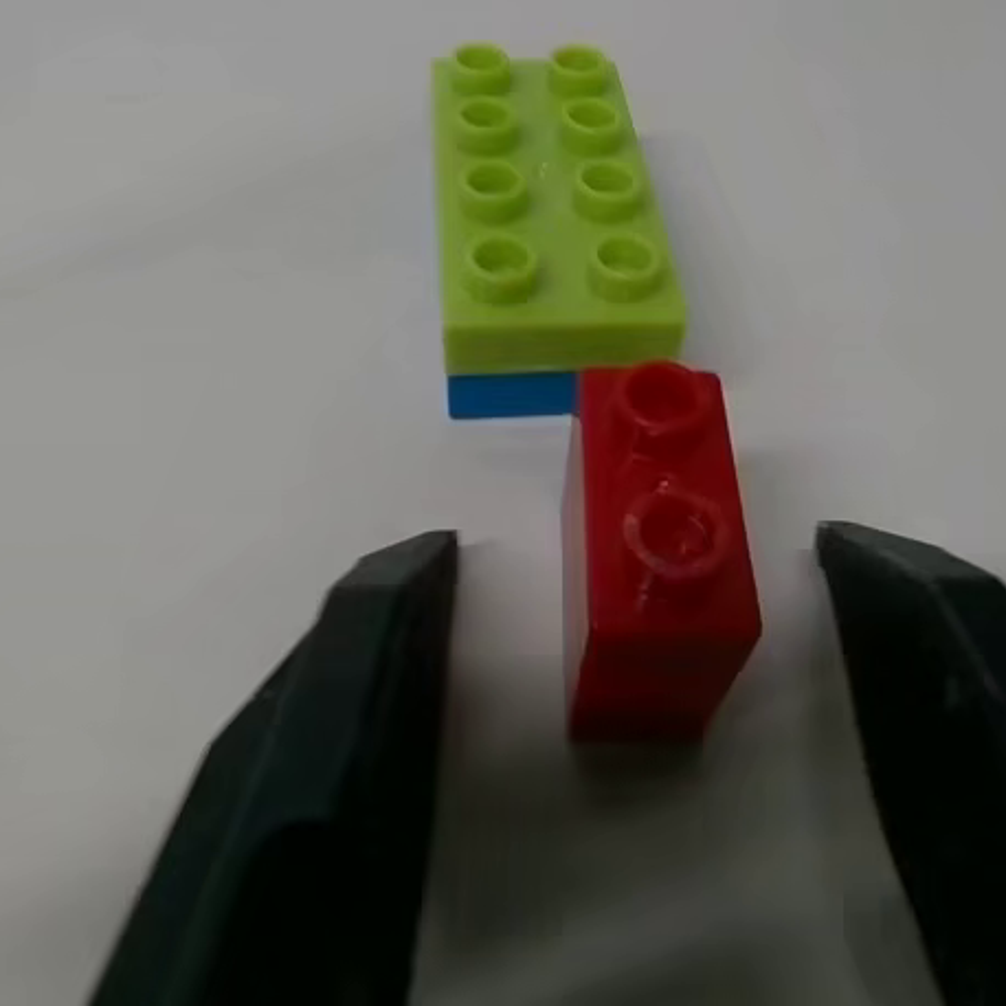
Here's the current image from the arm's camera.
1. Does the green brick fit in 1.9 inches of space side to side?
yep
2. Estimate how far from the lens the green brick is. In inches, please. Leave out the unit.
4.5
